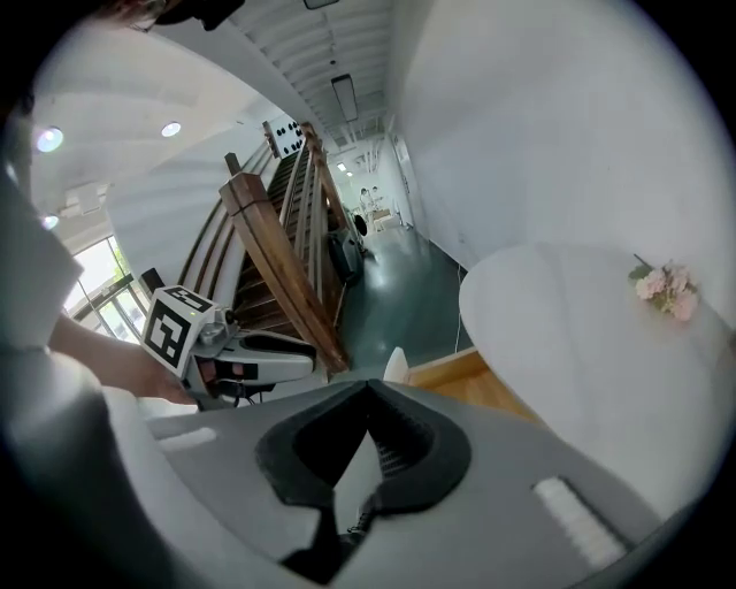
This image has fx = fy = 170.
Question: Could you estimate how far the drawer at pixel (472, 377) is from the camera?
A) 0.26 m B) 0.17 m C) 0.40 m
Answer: C

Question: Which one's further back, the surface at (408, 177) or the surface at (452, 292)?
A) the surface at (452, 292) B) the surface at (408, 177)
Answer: B

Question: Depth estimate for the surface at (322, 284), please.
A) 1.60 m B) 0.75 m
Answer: A

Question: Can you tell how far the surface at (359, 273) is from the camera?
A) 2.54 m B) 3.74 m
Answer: A

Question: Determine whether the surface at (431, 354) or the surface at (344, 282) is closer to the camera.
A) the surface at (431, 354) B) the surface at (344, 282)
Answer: A

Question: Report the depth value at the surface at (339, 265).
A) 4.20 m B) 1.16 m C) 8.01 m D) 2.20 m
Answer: D

